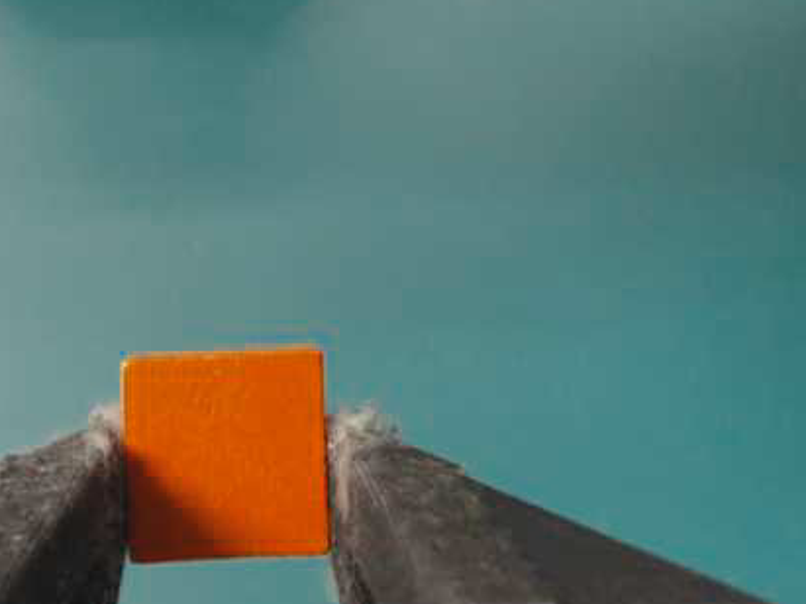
**Question:** For my lab report, what is the width of the small orange block near column 220, row 426?
[A] 0.011 m
[B] 0.005 m
[C] 0.024 m
**Answer:** [C] 0.024 m

**Question:** What is the distance between the camera and the small orange block near column 220, row 426?
[A] 0.074 m
[B] 0.220 m
[C] 0.153 m
[D] 0.106 m
**Answer:** [C] 0.153 m

